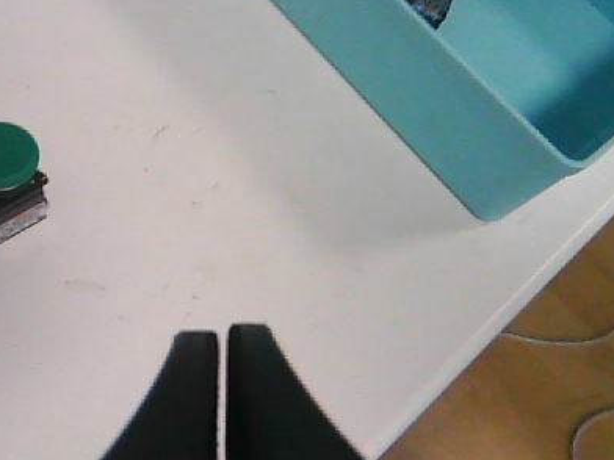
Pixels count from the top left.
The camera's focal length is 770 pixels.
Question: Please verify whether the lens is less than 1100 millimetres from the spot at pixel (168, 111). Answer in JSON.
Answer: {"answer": true}

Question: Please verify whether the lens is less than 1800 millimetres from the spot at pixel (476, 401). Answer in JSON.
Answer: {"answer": true}

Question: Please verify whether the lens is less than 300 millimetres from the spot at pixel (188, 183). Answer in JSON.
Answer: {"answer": false}

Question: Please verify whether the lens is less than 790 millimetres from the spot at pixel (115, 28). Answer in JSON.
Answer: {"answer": true}

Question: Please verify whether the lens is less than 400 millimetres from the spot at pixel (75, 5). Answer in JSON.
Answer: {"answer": false}

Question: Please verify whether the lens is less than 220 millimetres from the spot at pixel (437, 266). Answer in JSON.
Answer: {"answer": false}

